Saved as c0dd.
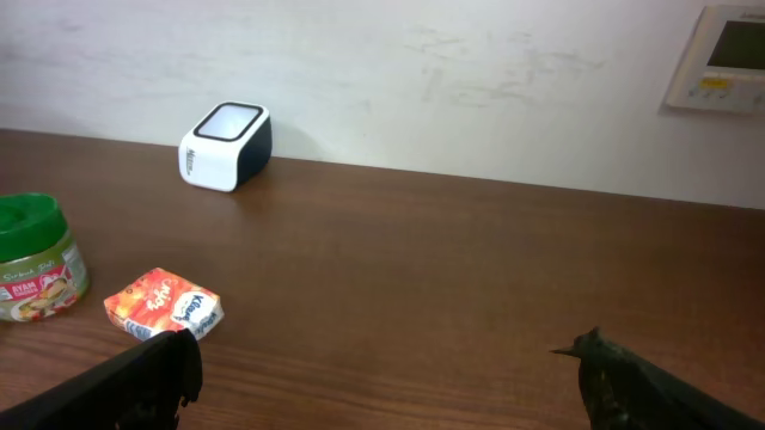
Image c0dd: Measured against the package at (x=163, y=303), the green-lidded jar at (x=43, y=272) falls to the left in the image.
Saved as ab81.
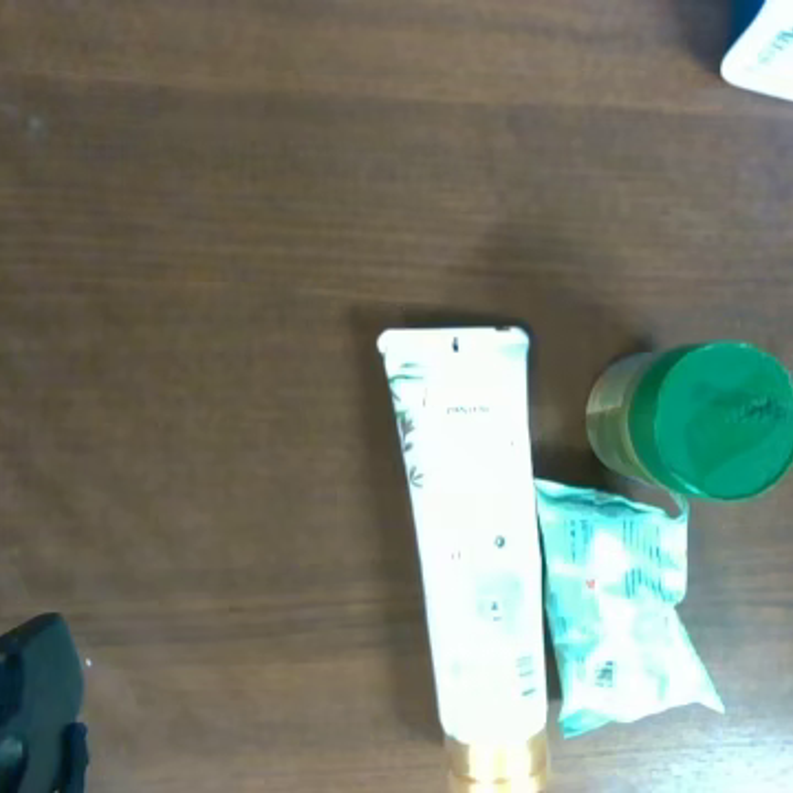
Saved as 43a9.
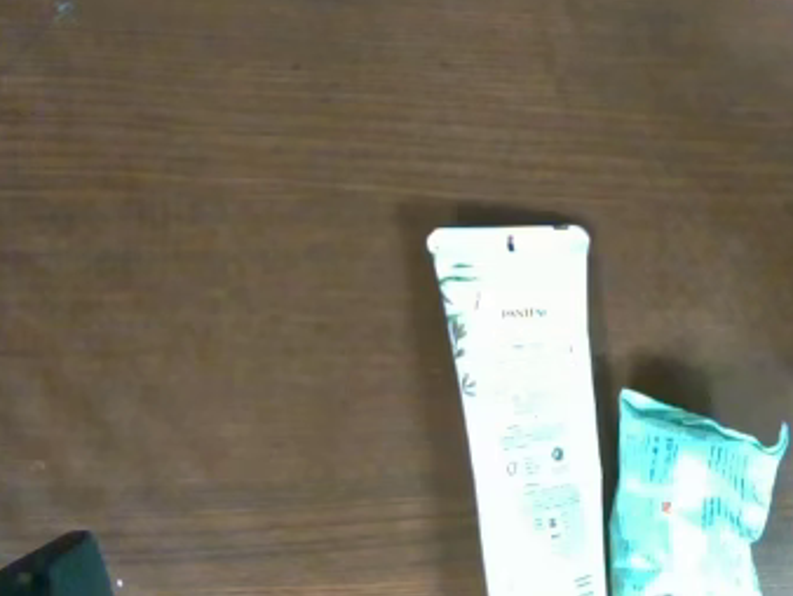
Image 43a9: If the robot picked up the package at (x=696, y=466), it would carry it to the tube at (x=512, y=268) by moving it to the left in the frame.
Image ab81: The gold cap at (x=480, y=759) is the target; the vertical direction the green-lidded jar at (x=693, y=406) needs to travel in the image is down.
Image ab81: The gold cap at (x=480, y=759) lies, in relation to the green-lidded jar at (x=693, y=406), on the left side of it in the image.
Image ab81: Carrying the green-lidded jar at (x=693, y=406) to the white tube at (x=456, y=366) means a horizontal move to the left in the frame.
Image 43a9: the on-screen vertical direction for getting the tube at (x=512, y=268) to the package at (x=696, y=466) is down
